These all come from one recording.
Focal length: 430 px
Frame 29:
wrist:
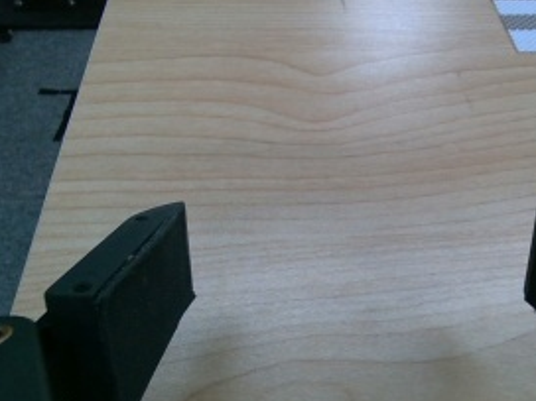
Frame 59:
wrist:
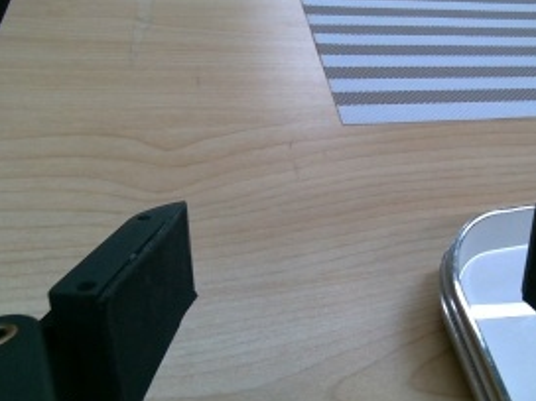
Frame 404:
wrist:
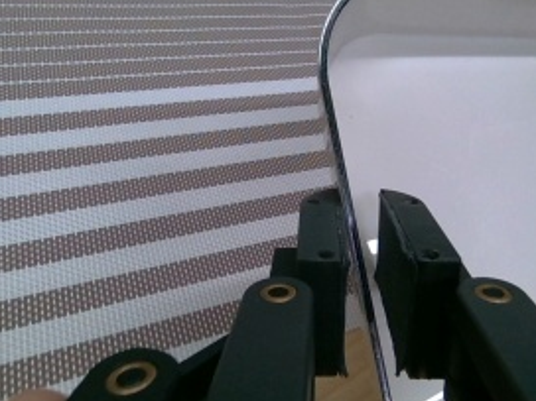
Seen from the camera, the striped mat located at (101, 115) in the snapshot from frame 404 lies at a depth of 22.1 cm.
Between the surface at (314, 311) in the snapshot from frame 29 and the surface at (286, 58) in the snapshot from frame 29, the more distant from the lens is the surface at (286, 58) in the snapshot from frame 29.
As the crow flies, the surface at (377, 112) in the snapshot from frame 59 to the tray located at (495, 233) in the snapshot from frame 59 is 9.7 cm.
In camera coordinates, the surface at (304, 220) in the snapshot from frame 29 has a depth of 13.5 cm.
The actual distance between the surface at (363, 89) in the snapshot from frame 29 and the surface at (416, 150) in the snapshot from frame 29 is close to 3.4 cm.
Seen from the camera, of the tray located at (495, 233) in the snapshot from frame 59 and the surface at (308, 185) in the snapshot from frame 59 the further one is the surface at (308, 185) in the snapshot from frame 59.
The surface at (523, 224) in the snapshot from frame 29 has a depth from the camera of 12.9 cm.
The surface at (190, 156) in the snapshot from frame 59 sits 20.3 cm from the camera.
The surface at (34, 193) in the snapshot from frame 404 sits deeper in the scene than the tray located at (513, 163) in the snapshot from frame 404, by 5.6 cm.
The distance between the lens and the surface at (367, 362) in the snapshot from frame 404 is 16.8 cm.
